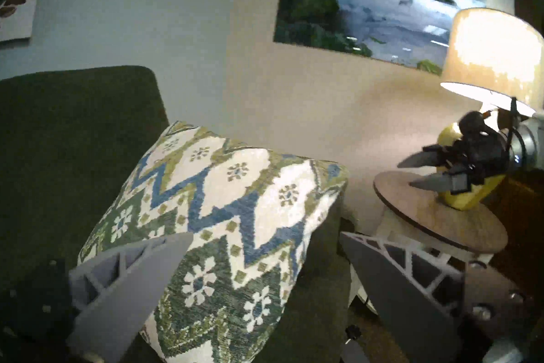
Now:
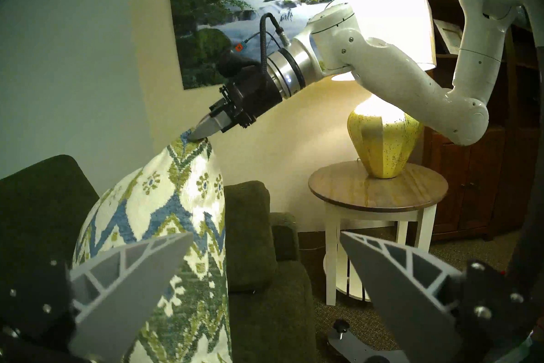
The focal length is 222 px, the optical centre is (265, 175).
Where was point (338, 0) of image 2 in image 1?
[477, 10]
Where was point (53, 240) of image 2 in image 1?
[112, 151]
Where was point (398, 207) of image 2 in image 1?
[460, 243]
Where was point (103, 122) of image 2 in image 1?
[185, 48]
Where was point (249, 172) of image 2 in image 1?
[307, 148]
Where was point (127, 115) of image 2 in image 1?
[208, 49]
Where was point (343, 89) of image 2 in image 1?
[439, 96]
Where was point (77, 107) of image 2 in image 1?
[164, 25]
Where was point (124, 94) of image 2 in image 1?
[212, 27]
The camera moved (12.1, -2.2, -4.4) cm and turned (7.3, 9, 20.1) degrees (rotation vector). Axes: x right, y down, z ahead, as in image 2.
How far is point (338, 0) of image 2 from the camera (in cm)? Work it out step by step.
Same point in image 1: (477, 10)
Lens distortion: too large to triangulate
Depth ≈ 70.1 cm
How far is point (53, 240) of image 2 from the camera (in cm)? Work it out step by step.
Same point in image 1: (112, 151)
Lens distortion: too large to triangulate
Depth ≈ 47.1 cm
